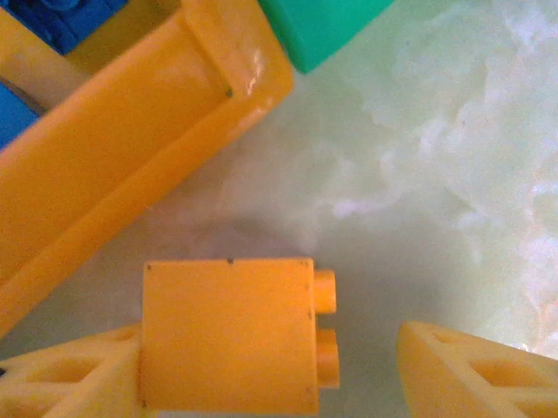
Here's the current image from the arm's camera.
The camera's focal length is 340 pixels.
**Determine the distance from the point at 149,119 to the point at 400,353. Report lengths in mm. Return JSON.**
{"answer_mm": 86}

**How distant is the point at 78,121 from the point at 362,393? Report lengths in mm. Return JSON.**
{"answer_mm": 99}

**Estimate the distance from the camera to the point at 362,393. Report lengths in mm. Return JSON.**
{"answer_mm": 97}

